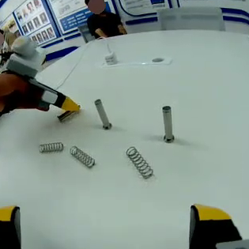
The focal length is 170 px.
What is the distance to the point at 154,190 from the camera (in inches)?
7.57

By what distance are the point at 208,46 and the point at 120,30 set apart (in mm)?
1478

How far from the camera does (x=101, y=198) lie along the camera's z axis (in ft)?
0.65

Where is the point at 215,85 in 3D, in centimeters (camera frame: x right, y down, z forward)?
(20.9, -8.8, 33.3)

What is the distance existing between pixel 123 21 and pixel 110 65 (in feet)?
6.28

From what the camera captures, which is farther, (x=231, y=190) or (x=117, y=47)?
(x=117, y=47)

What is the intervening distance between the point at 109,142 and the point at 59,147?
0.09m

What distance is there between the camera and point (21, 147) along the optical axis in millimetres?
325

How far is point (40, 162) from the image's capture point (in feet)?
0.90

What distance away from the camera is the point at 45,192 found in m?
0.22

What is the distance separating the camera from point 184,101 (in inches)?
12.38

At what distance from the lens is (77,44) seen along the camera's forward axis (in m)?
2.60

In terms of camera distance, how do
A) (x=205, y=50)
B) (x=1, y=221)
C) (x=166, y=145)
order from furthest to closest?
(x=205, y=50) → (x=166, y=145) → (x=1, y=221)

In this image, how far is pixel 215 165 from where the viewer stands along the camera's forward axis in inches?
7.65

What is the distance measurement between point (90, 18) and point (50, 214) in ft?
6.88

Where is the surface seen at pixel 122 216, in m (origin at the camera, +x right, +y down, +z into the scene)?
(-0.001, 0.107, 0.174)

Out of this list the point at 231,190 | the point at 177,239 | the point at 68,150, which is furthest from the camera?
the point at 68,150

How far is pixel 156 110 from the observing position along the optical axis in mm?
313

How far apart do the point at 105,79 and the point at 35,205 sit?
1.285 feet

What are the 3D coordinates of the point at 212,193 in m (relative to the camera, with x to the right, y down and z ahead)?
(0.107, 0.080, 0.166)

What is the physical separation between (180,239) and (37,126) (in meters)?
0.39

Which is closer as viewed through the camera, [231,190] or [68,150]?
[231,190]

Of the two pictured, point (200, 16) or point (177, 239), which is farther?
point (200, 16)
